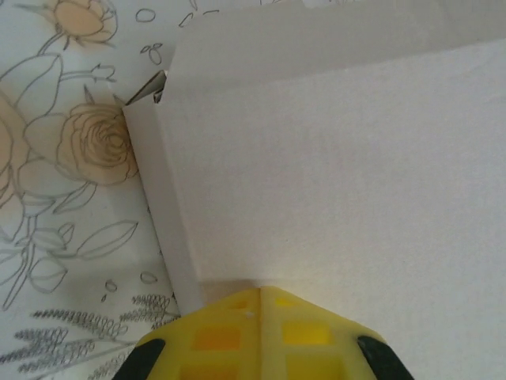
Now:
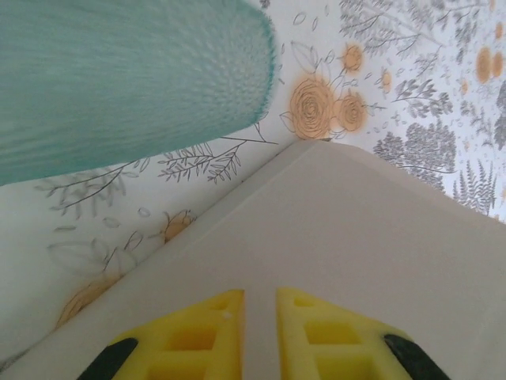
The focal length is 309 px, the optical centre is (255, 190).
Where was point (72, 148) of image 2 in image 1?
out of view
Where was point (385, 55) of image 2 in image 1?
out of view
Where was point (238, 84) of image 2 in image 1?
out of view
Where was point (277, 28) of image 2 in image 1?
out of view
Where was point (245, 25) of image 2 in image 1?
out of view
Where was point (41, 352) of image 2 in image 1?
out of view
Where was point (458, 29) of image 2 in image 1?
out of view
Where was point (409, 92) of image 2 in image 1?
out of view
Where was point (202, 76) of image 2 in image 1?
out of view
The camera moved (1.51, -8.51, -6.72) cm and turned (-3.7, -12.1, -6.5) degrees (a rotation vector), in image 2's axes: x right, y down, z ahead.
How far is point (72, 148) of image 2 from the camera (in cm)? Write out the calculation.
Match in image 1: out of view, so can't triangulate
Depth ≈ 13.3 cm
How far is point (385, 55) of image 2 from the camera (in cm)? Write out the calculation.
Match in image 1: out of view, so can't triangulate
Depth ≈ 24.9 cm
